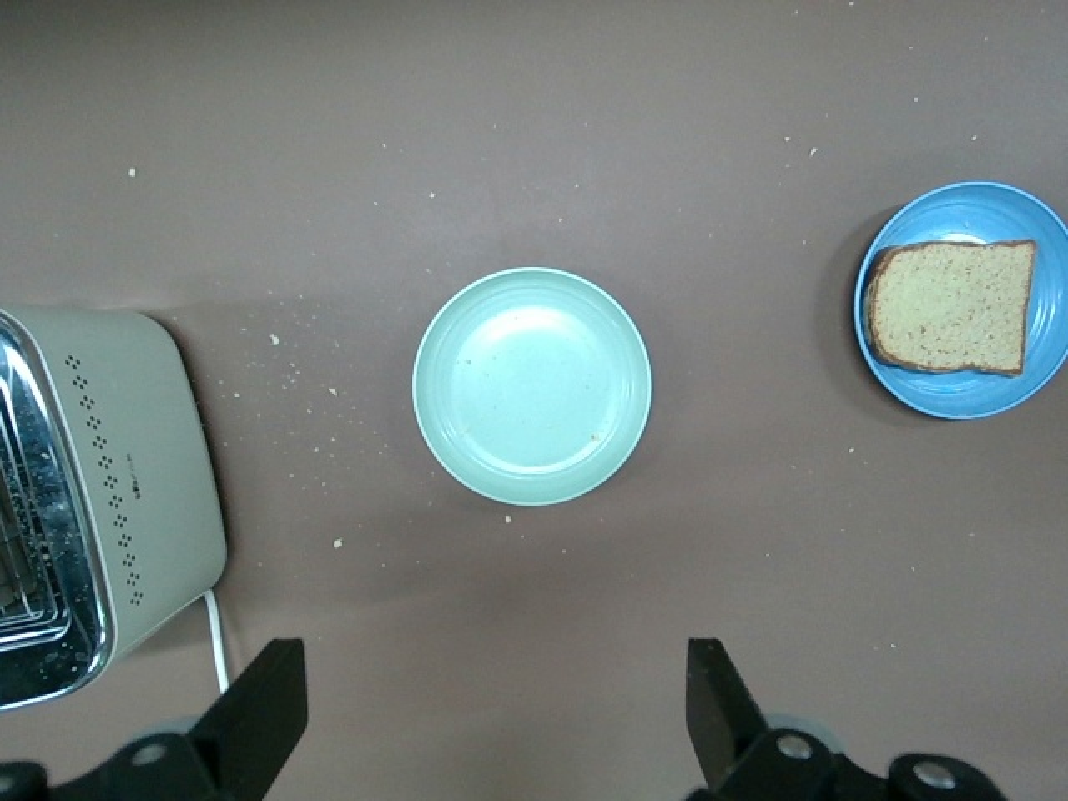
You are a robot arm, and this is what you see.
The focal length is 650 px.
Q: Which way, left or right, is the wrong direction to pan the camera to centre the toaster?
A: Right.
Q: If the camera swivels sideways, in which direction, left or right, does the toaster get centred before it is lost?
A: Left.
